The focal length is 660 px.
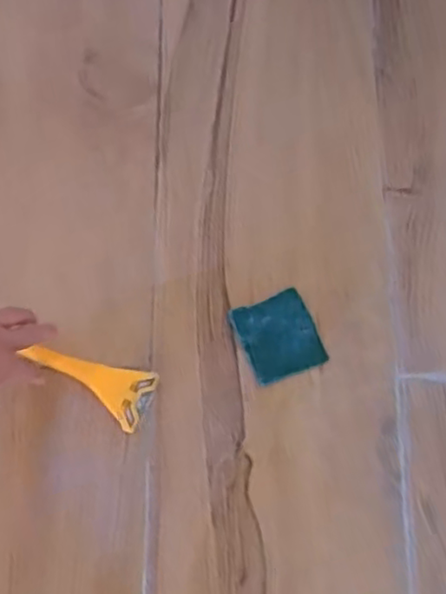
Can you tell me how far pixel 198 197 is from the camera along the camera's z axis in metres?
0.703

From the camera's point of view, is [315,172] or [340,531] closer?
[340,531]

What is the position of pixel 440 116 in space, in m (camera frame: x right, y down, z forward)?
(0.240, -0.197, 0.762)

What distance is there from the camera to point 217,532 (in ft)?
1.945

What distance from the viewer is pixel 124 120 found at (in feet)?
2.434

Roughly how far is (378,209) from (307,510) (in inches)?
12.67

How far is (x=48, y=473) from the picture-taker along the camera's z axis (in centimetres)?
59.2

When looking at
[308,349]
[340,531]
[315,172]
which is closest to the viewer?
[340,531]

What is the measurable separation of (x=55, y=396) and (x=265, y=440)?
0.670 feet

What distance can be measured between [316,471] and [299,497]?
29mm

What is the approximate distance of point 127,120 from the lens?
2.434 ft

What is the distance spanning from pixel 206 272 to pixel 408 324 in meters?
0.208

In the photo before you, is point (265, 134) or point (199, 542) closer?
point (199, 542)

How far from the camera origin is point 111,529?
577mm

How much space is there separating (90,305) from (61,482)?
0.171 metres

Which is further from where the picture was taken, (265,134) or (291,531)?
(265,134)

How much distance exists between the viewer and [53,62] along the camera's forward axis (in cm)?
76.6

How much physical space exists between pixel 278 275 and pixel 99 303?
0.592ft

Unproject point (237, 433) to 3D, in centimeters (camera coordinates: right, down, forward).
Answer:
(1.4, 13.0, 61.7)

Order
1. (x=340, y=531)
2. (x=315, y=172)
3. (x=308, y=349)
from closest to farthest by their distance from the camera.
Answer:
1. (x=340, y=531)
2. (x=308, y=349)
3. (x=315, y=172)

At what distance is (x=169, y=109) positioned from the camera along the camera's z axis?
74.6cm

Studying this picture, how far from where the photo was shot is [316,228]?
700 mm

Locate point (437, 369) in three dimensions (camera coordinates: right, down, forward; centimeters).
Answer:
(21.1, 7.3, 65.1)
